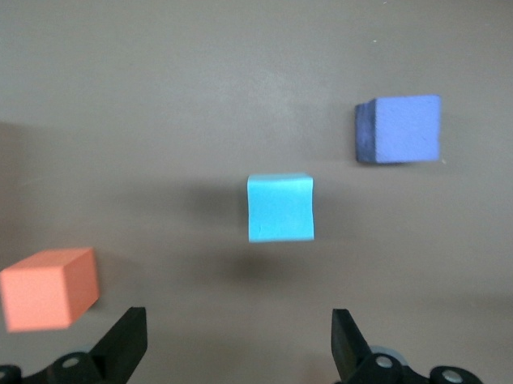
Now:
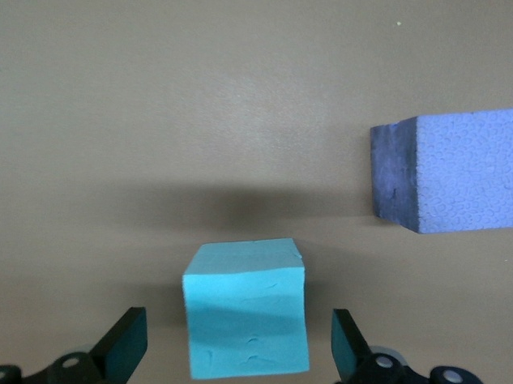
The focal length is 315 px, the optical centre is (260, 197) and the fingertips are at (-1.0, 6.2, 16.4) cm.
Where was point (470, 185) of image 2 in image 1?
[404, 136]
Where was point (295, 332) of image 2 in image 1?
[306, 216]
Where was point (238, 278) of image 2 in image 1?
[276, 184]
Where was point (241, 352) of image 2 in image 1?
[276, 227]
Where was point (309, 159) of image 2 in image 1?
[316, 124]
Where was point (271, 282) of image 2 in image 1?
[294, 187]
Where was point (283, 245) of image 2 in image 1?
[300, 174]
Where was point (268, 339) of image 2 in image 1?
[291, 219]
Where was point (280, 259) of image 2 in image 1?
[299, 176]
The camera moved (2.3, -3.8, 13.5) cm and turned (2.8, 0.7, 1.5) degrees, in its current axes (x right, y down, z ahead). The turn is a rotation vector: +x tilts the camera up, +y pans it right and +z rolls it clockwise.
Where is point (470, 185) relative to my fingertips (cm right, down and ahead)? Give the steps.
Match in image 1: (404, 136)
Lens distortion: small
With the camera's turn undone = (404, 136) rotated by (-2.8, -0.7, -1.5) degrees = (397, 148)
Shift in x = 397 - 470 = -73 px
Pixels from centre = 397 - 260 = 137 px
Depth = (focal length × move right - pixels from centre × move ahead) / shift = (315 × 2.3 - 137 × 13.5) / (-73) = (724.5 - 1849.5) / (-73) = -1125 / (-73) = 15.4 cm
Right of the camera ≈ 10.4 cm
Down from the camera ≈ -0.6 cm
Offset = (right, down, depth) - fingertips = (10.4, -0.6, 15.4) - (-1.0, 6.2, 16.4) = (11.4, -6.8, -1.0) cm
Between the fingers? no
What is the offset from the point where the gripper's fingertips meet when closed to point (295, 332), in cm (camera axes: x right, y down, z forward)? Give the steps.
Match in image 1: (306, 216)
Lens distortion: small
With the camera's turn undone = (306, 216) rotated by (-2.8, -0.7, -1.5) degrees = (303, 230)
Shift in y = 230 - 332 = -102 px
Pixels from centre = 230 - 197 = 33 px
Depth = (focal length × move down - pixels from centre × move ahead) / shift = (315 × (-3.8) - 33 × 13.5) / (-102) = (-1197 - 445.5) / (-102) = -1642.5 / (-102) = 16.1 cm
Right of the camera = (x - centre x) × depth / focal length = (295 - 260) × 16.1 / 315 = 1.8 cm
Down from the camera = (y - centre y) × depth / focal length = (332 - 197) × 16.1 / 315 = 6.9 cm
Offset = (right, down, depth) - fingertips = (1.8, 6.9, 16.1) - (-1.0, 6.2, 16.4) = (2.8, 0.7, -0.3) cm
Between the fingers? maybe
